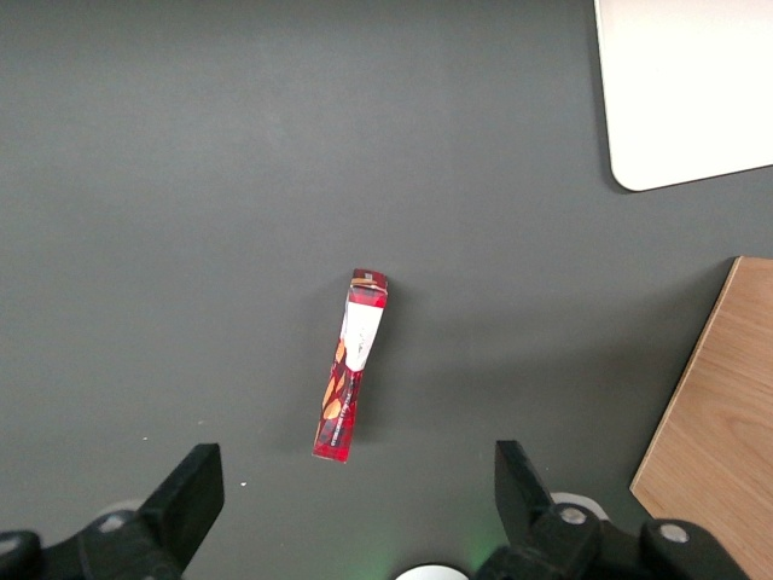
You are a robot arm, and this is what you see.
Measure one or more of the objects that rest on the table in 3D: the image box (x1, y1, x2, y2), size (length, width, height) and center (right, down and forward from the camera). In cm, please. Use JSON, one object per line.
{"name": "red snack box", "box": [313, 268, 388, 463], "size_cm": [20.5, 4.2, 11.4], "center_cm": [-4.1, 8.0, 55.8]}

